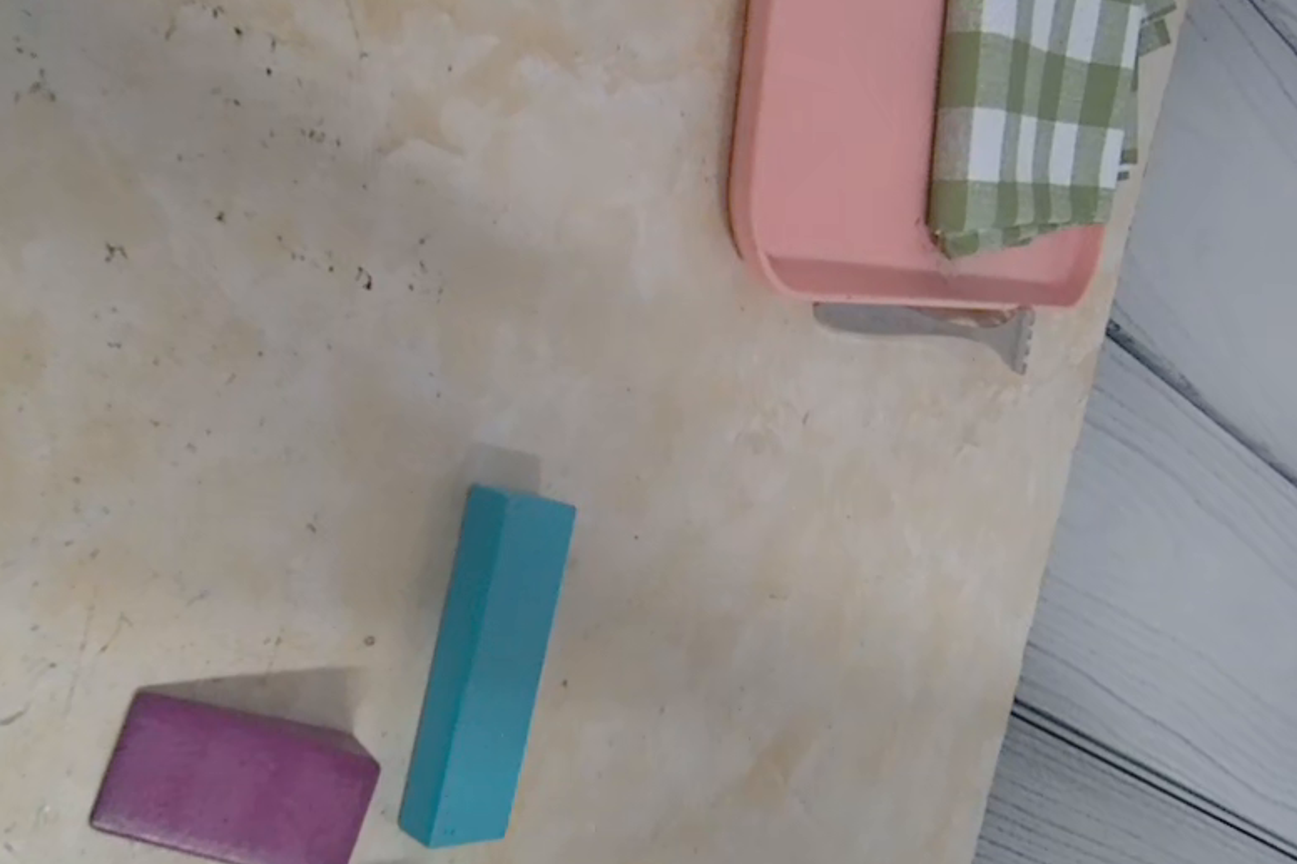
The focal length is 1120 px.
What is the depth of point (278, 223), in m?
0.245
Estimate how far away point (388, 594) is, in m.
0.289
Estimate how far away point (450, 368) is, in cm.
29.0
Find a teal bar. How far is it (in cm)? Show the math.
Location: (515, 540)
Edges: (448, 846), (525, 495)
Size in the image = √((525 - 448)² + (846 - 495)²) = 359 px
Real size ≈ 9.1 cm
Distance = focal length × real size / size in the image = 1120 × 9.1 / 359 = 28.4 cm
